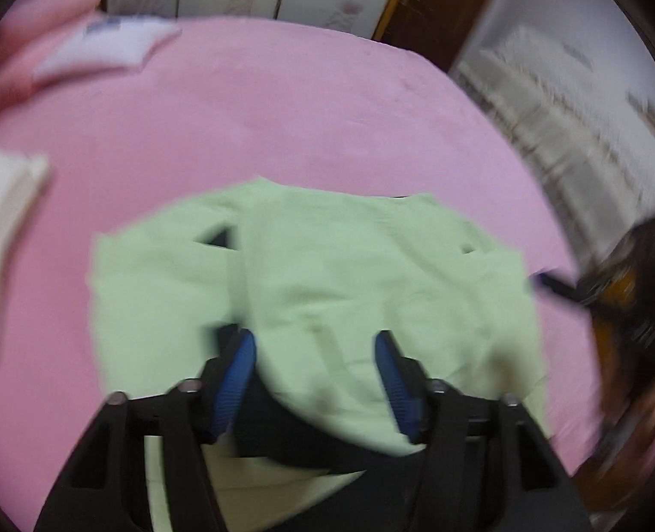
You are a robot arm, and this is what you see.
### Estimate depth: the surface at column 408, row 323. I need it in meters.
About 0.261 meters from the camera.

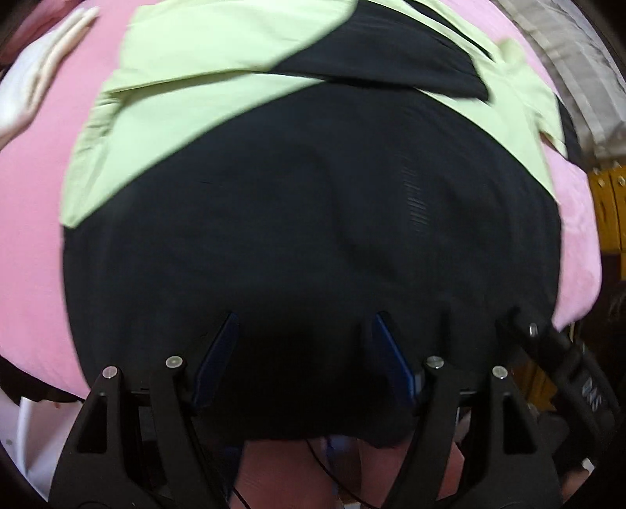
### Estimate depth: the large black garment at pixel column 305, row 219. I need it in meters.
About 0.133 meters from the camera.

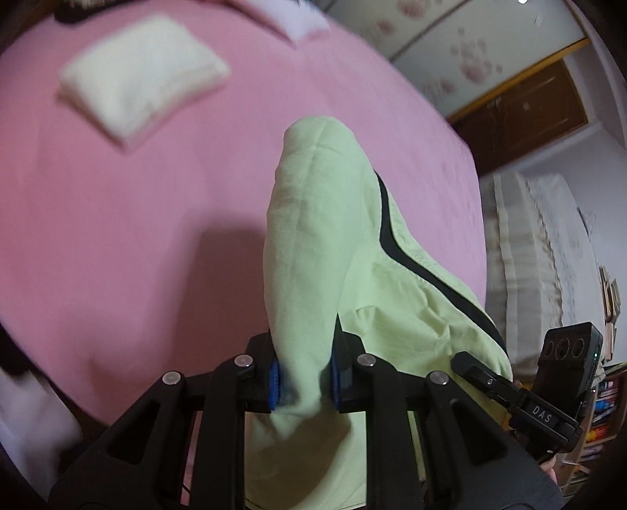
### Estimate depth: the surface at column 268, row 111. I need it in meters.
About 0.468 meters from the camera.

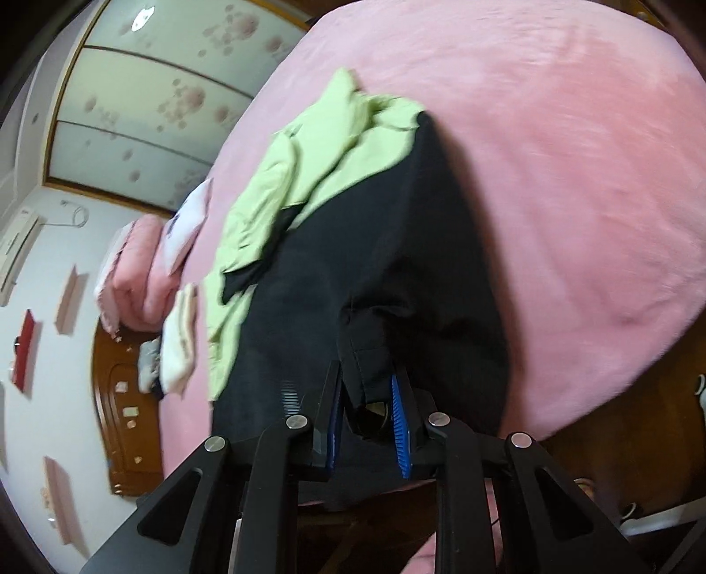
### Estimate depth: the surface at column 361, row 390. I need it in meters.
About 0.104 meters from the camera.

